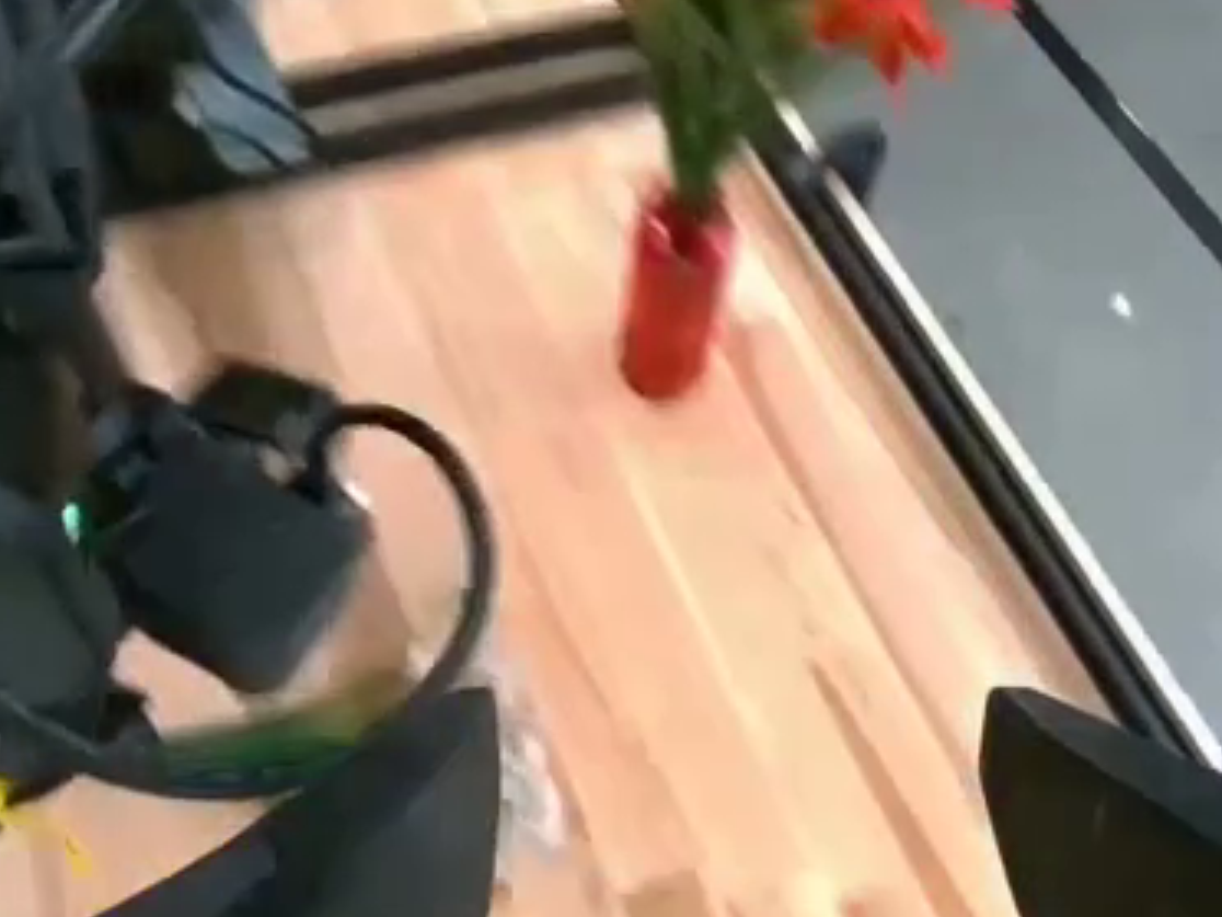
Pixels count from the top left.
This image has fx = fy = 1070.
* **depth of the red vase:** 521 mm
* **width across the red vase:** 48 mm
